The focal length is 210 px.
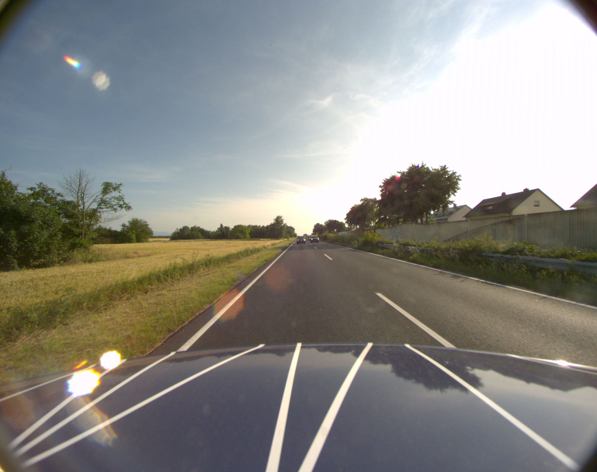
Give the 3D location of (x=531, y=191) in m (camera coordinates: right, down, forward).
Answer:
(44.31, -8.87, 40.15)

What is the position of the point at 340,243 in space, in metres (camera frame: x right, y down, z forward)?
(6.72, 0.82, 34.83)

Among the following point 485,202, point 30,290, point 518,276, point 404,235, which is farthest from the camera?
point 485,202

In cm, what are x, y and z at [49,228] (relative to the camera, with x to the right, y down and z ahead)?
(-1922, -76, 1611)

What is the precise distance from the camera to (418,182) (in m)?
39.3

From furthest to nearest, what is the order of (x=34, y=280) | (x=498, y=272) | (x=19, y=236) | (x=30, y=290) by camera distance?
1. (x=19, y=236)
2. (x=34, y=280)
3. (x=30, y=290)
4. (x=498, y=272)

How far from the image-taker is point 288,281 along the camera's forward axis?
25.7ft

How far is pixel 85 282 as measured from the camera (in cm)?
957

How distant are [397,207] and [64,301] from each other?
4924 centimetres

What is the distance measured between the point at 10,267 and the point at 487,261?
27.6 meters

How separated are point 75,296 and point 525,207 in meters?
61.0

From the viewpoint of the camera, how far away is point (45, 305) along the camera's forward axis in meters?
6.11

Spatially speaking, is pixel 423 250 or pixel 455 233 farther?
pixel 455 233

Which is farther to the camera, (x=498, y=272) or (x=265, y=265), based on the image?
(x=265, y=265)

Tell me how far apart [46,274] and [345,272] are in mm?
16896

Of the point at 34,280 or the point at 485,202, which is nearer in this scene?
the point at 34,280

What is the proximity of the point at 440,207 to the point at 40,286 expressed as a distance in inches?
1814

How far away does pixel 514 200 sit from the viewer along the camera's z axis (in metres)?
42.0

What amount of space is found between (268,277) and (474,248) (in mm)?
8664

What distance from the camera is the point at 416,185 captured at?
39888mm

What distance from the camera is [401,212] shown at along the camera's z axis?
46.9 meters

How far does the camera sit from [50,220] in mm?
17171

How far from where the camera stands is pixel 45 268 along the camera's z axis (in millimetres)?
16256
